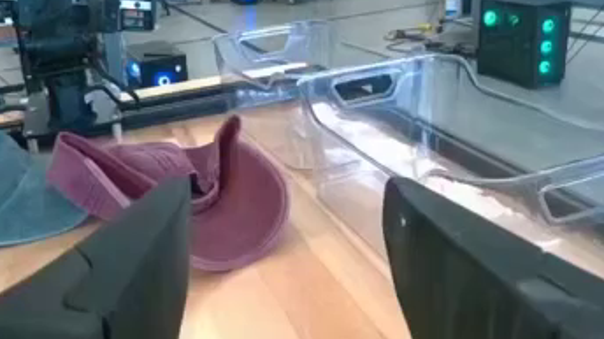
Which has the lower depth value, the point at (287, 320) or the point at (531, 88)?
the point at (287, 320)
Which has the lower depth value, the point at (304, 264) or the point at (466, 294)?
the point at (466, 294)
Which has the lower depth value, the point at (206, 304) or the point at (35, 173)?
the point at (206, 304)
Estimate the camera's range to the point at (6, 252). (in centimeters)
46.5 centimetres
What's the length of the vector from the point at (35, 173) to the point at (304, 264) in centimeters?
26.6 centimetres
